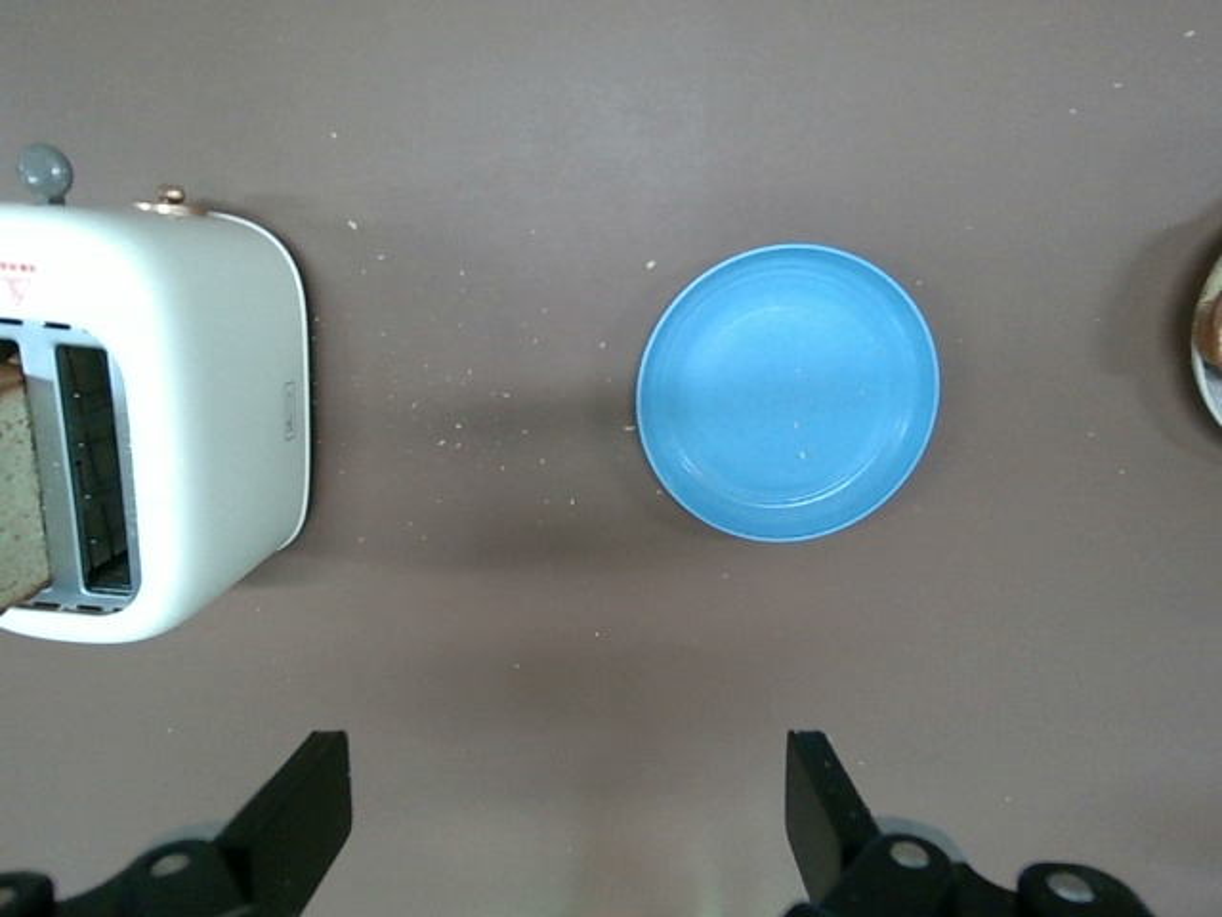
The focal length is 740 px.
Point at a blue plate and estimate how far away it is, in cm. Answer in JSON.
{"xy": [787, 386], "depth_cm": 50.3}
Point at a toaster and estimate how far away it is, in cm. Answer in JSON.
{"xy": [155, 333], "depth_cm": 34.5}
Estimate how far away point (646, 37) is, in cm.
45.0
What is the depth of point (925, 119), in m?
0.461
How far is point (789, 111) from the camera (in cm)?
46.1
